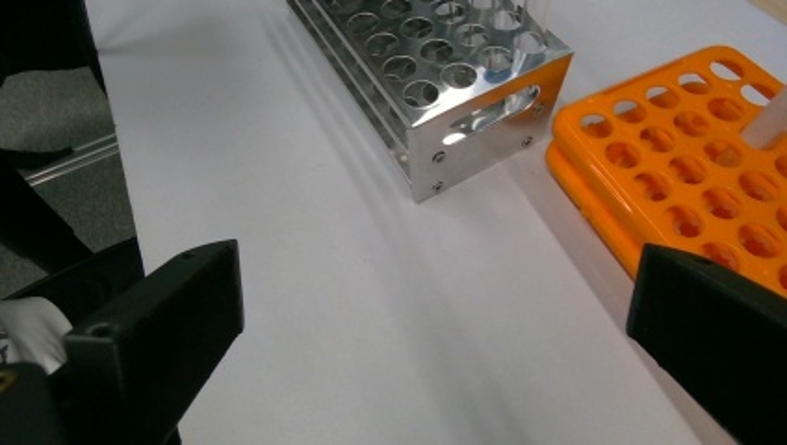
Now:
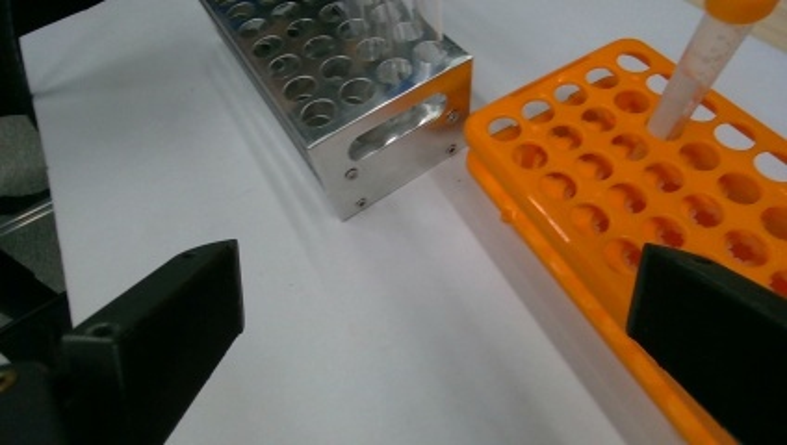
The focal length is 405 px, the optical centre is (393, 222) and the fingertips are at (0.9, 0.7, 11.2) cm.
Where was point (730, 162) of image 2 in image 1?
out of view
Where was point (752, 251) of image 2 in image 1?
out of view
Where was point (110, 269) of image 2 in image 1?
[180, 231]
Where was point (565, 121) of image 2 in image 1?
[657, 123]
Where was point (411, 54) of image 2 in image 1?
[511, 44]
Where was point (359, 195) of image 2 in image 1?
[438, 179]
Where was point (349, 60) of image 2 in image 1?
[448, 44]
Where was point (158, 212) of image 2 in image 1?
[229, 180]
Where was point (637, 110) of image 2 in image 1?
[731, 118]
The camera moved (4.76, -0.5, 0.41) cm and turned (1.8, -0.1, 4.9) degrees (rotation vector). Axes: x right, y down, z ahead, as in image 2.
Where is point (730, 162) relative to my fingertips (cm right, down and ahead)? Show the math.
Same point in image 1: out of view, so can't triangulate
Estimated depth ≈ 19.2 cm
Right of the camera ≈ 16.2 cm
Down from the camera ≈ -2.9 cm
From the fingertips = (right, down, depth) - fingertips = (16.2, -2.9, 19.2) - (0.9, 0.7, 11.2) = (15.3, -3.6, 8.0) cm
Would the fingertips close on that exact spot? no
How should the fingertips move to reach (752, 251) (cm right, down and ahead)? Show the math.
Same point in image 1: out of view, so can't triangulate
Estimated depth ≈ 17.5 cm
Right of the camera ≈ 15.7 cm
Down from the camera ≈ 1.3 cm
From the fingertips = (right, down, depth) - fingertips = (15.7, 1.3, 17.5) - (0.9, 0.7, 11.2) = (14.8, 0.6, 6.3) cm
Would the fingertips close on that exact spot? no
